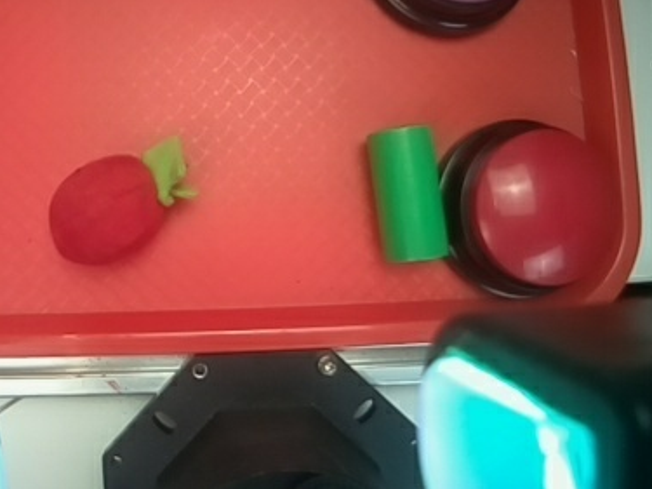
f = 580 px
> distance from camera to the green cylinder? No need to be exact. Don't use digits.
two hundred seventy-four millimetres
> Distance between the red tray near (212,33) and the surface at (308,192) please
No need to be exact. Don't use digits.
ninety-five millimetres
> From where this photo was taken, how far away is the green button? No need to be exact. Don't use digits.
not in this picture
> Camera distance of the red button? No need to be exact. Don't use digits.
two hundred seventy-four millimetres
